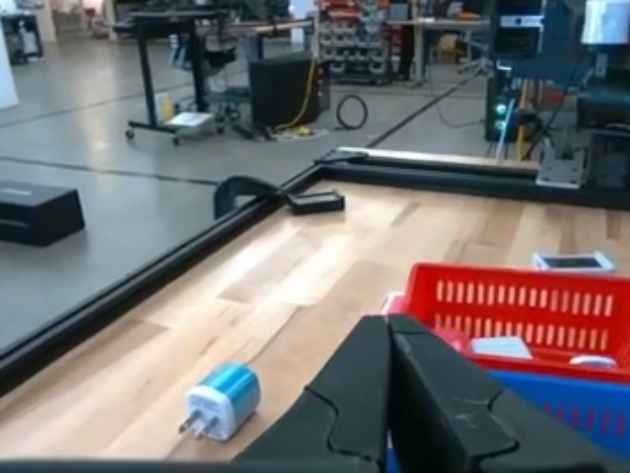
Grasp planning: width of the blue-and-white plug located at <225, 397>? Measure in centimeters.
Close to 3.4 cm.

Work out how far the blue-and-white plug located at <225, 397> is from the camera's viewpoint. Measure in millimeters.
Its depth is about 327 mm.

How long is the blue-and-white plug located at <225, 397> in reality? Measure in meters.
Roughly 0.048 m at its longest.

